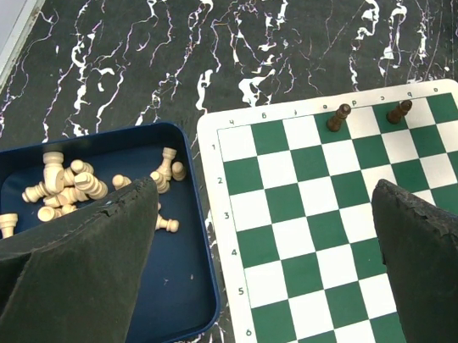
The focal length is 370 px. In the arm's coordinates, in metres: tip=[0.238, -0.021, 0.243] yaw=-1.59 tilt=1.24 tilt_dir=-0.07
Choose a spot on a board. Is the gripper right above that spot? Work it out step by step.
Board: at (293, 174)
Spot straight below the gripper: (233, 241)
Offset right in the picture ≈ 0.061 m
Offset up in the picture ≈ 0.071 m
Picture right, in the arm's axes = (cos(yaw), sin(yaw)) = (cos(-1.59), sin(-1.59)) = (-0.019, -1.000)
Picture up, in the arm's axes = (-sin(yaw), cos(yaw)) = (1.000, -0.019)
Move = offset right × picture right + offset up × picture up = 0.061 × (-0.019, -1.000) + 0.071 × (1.000, -0.019) = (0.070, -0.062) m
New position = tip + move = (0.238, -0.021) + (0.070, -0.062) = (0.308, -0.083) m
Distance to move = √(0.070² + (-0.062)²) = 0.094 m
Lined up (within 0.02 m)? 0.094 ≥ 0.02, so no
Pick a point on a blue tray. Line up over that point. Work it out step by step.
Blue tray: at (177, 300)
Spot straight below the gripper: (233, 241)
Offset right in the picture ≈ -0.050 m
Offset up in the picture ≈ -0.054 m
Picture right, in the arm's axes = (cos(yaw), sin(yaw)) = (cos(-1.59), sin(-1.59)) = (-0.019, -1.000)
Picture up, in the arm's axes = (-sin(yaw), cos(yaw)) = (1.000, -0.019)
Move = offset right × picture right + offset up × picture up = -0.050 × (-0.019, -1.000) + (-0.054) × (1.000, -0.019) = (-0.053, 0.051) m
New position = tip + move = (0.238, -0.021) + (-0.053, 0.051) = (0.185, 0.030) m
Distance to move = √((-0.053)² + 0.051²) = 0.074 m
Lined up before the move (within 0.02 m)? 0.074 ≥ 0.02, so no
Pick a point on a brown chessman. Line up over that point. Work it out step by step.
Brown chessman: at (335, 120)
Spot straight below the gripper: (233, 241)
Offset right in the picture ≈ 0.104 m
Offset up in the picture ≈ 0.127 m
Picture right, in the arm's axes = (cos(yaw), sin(yaw)) = (cos(-1.59), sin(-1.59)) = (-0.019, -1.000)
Picture up, in the arm's axes = (-sin(yaw), cos(yaw)) = (1.000, -0.019)
Move = offset right × picture right + offset up × picture up = 0.104 × (-0.019, -1.000) + 0.127 × (1.000, -0.019) = (0.125, -0.106) m
New position = tip + move = (0.238, -0.021) + (0.125, -0.106) = (0.363, -0.127) m
Distance to move = √(0.125² + (-0.106)²) = 0.164 m
Lined up before the move (within 0.02 m)? 0.164 ≥ 0.02, so no
